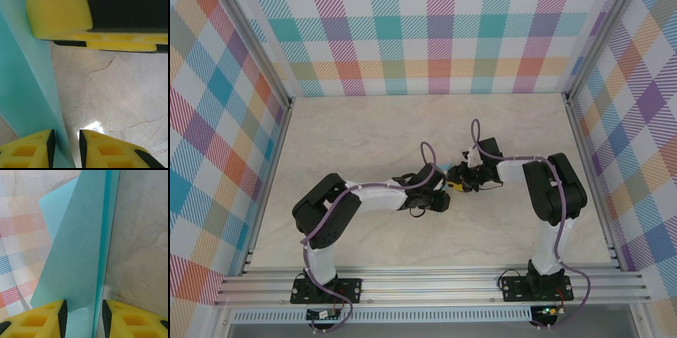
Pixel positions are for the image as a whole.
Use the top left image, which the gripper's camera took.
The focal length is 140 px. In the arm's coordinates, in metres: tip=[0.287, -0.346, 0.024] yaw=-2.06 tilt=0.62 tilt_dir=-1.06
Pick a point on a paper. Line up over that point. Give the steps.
Paper: pixel (8, 70)
Where the gripper would land: (65, 135)
Gap right in the image ≈ -0.038 m
Gap up in the image ≈ 0.043 m
Image right, in the arm's axes = (cos(yaw), sin(yaw)) = (cos(-2.06), sin(-2.06)) = (-0.470, -0.883)
Image up, in the arm's axes = (-sin(yaw), cos(yaw)) = (0.883, -0.470)
Move = gap right × image right + gap up × image up = -0.038 × (-0.470, -0.883) + 0.043 × (0.883, -0.470) = (0.056, 0.013) m
New position = tip + move = (0.287, -0.346) + (0.056, 0.013) = (0.343, -0.333) m
Length of the move = √(0.056² + 0.013²) = 0.057 m
Lined up before the move (within 0.02 m)? 0.057 ≥ 0.02, so no
